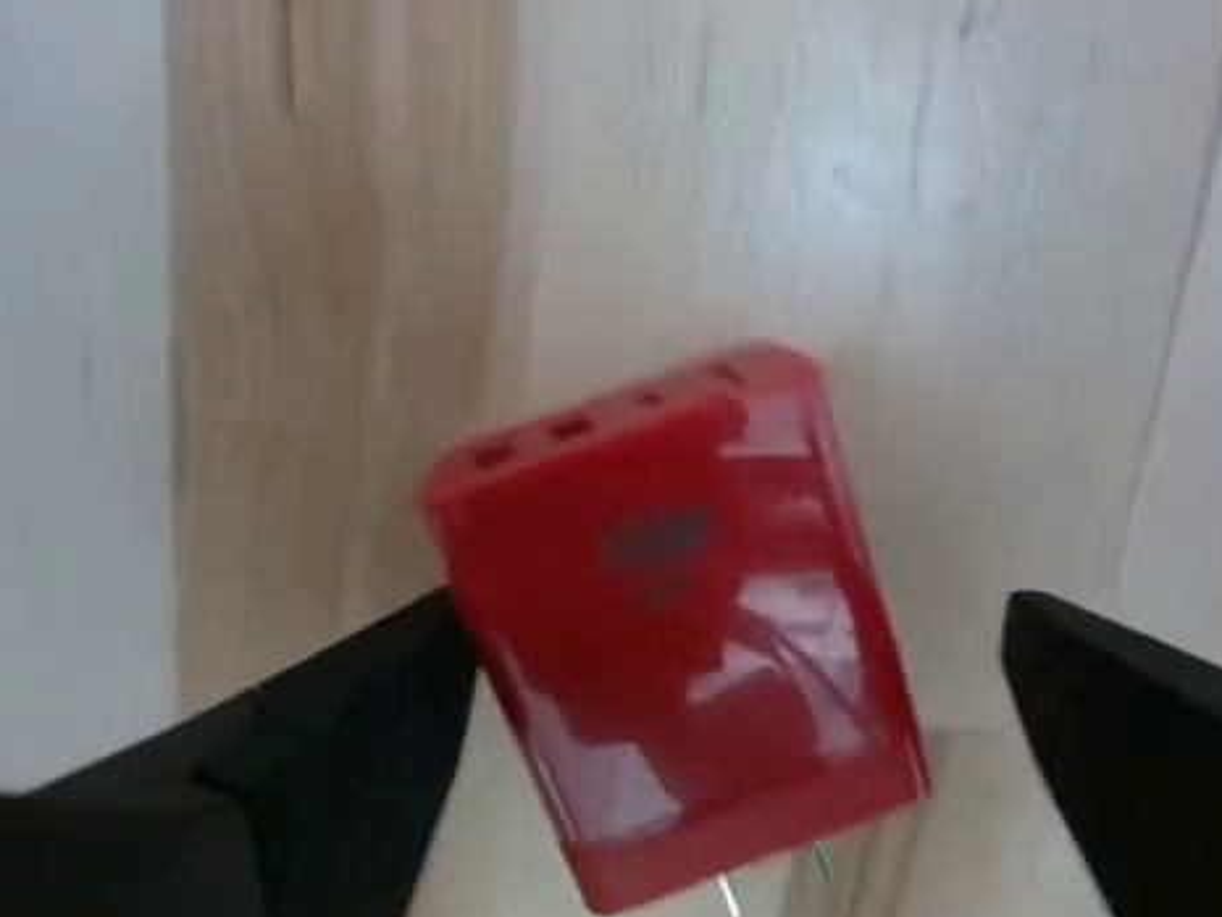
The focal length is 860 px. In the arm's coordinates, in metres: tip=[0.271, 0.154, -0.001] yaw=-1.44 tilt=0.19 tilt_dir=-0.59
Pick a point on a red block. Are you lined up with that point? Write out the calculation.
Red block: at (679, 631)
Going straight down, the gripper lands at: (750, 622)
Error right in the image ≈ -0.011 m
Error up in the image ≈ 0.006 m
Image right, in the arm's axes = (cos(yaw), sin(yaw)) = (cos(-1.44), sin(-1.44)) = (0.130, -0.991)
Image up, in the arm's axes = (-sin(yaw), cos(yaw)) = (0.991, 0.130)
Move = error right × image right + error up × image up = -0.011 × (0.130, -0.991) + 0.006 × (0.991, 0.130) = (0.005, 0.012) m
New position = tip + move = (0.271, 0.154) + (0.005, 0.012) = (0.276, 0.166) m
Distance to move = √(0.005² + 0.012²) = 0.013 m
Lined up (within 0.02 m)? 0.013 < 0.02, so yes
